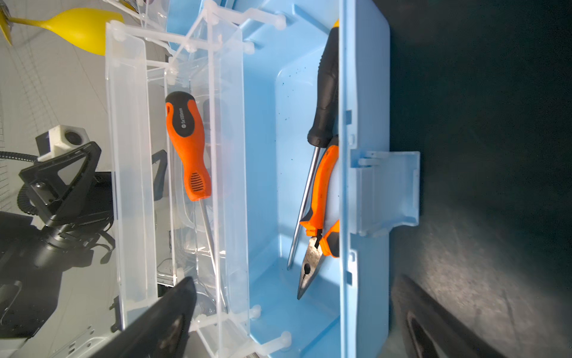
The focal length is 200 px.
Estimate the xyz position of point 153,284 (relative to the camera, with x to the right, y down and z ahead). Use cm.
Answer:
(-11.4, 8.5, 17.0)

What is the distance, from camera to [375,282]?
5.33 inches

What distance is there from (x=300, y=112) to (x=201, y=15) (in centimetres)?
11.2

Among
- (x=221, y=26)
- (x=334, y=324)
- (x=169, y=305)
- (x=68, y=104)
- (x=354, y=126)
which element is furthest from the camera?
(x=68, y=104)

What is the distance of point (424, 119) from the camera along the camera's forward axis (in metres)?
0.14

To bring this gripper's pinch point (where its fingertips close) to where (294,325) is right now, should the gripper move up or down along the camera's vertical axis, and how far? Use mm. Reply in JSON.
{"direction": "down", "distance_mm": 76}

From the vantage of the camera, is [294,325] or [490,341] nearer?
[490,341]

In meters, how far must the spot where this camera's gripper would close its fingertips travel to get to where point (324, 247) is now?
0.09

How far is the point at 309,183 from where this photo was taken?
203 mm

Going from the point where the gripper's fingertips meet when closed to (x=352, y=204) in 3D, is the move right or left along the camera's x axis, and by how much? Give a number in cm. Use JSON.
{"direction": "right", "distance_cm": 3.4}

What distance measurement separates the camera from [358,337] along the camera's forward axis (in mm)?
119

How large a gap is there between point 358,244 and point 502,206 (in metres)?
0.09

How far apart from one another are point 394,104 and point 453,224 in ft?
0.29

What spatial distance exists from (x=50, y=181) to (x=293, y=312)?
0.939 ft

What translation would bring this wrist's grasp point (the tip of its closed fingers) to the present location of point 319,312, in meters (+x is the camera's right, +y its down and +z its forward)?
(0.031, 0.071, 0.098)

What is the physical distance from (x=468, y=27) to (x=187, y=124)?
0.677 feet

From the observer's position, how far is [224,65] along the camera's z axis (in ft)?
0.45

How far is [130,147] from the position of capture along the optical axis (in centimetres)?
15.9

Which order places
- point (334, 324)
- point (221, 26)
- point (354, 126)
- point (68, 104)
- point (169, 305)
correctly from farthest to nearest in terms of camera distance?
point (68, 104), point (334, 324), point (221, 26), point (354, 126), point (169, 305)

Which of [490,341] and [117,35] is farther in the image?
[117,35]

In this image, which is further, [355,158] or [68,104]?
[68,104]

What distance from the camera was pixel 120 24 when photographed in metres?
0.15

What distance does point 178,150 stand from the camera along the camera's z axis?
17.1cm

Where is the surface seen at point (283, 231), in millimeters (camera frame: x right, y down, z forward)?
(-4, 61, 241)

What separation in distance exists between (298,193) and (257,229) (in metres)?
0.06

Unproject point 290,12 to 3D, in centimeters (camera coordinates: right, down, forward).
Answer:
(0.2, -11.6, 15.1)

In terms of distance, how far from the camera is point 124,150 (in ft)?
0.51
